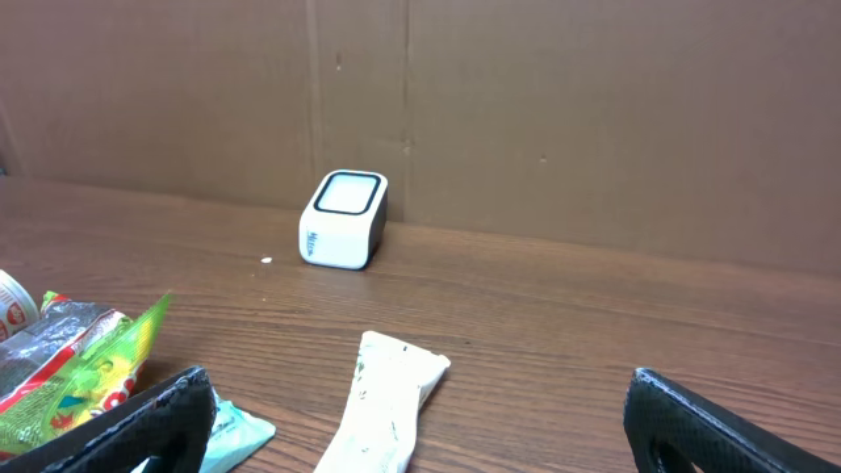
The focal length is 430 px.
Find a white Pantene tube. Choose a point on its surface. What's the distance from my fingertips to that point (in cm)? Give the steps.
Where the fingertips would meet: at (415, 391), depth ≈ 9.5 cm
White Pantene tube: at (398, 372), depth ≈ 33.1 cm
Ahead = object depth - fingertip depth = 33.1 - 9.5 = 23.6 cm
Right of the fingertips ≈ -1.4 cm
Down from the fingertips ≈ 7.2 cm
Distance = √(ahead² + right² + down²) = √(23.6² + (-1.4)² + 7.2²) = 24.7 cm
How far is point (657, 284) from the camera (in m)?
0.512
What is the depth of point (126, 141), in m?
0.738
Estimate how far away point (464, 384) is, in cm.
35.3
